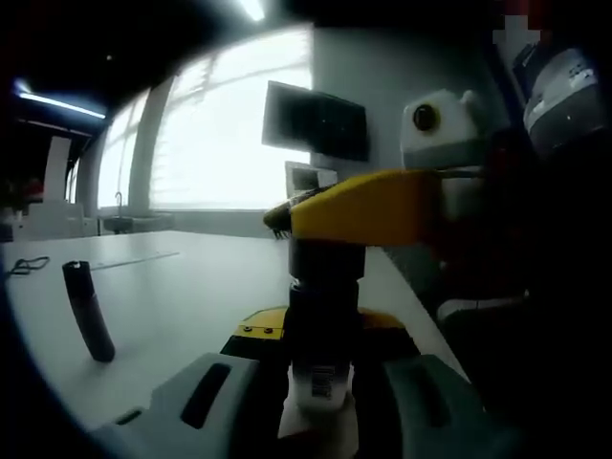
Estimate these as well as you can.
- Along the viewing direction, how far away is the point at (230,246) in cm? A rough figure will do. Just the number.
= 70
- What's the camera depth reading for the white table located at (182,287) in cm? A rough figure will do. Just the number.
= 27
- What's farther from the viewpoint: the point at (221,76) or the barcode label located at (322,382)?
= point at (221,76)
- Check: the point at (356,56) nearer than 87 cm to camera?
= nope
